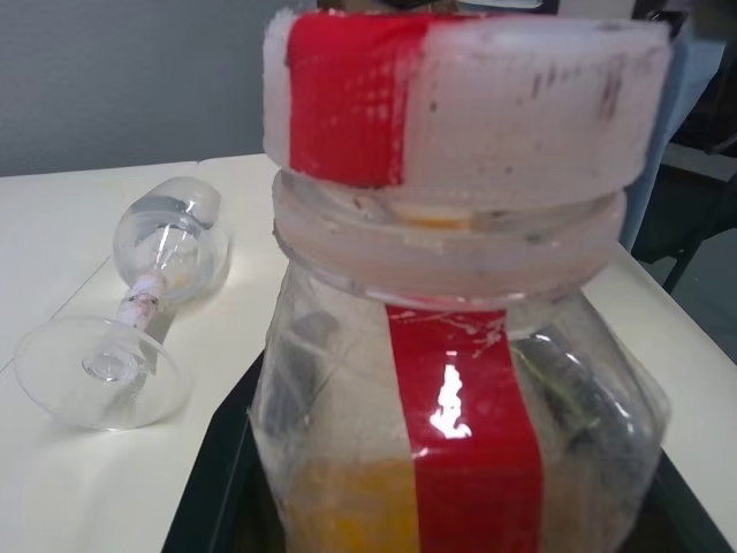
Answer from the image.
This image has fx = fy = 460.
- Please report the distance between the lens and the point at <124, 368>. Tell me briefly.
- That's 24.7 centimeters.
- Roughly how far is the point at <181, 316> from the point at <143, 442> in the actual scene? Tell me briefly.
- Roughly 9.5 centimeters in a straight line.
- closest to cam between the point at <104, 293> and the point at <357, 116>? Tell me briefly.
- That's the point at <357, 116>.
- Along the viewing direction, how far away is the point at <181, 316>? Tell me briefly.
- I'd say 29.3 centimeters.
